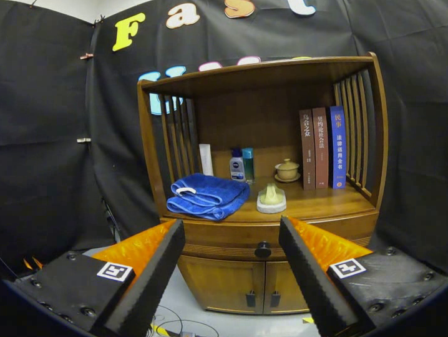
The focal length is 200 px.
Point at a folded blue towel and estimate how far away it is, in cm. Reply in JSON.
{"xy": [209, 195], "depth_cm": 49.1}
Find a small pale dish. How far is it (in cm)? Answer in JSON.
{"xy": [271, 198], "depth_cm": 46.7}
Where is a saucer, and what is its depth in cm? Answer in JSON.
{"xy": [287, 170], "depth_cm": 64.2}
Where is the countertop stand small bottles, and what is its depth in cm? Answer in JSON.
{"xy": [238, 165], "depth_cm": 72.6}
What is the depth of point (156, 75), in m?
1.138
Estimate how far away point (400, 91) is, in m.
0.726
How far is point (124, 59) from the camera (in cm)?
116.1
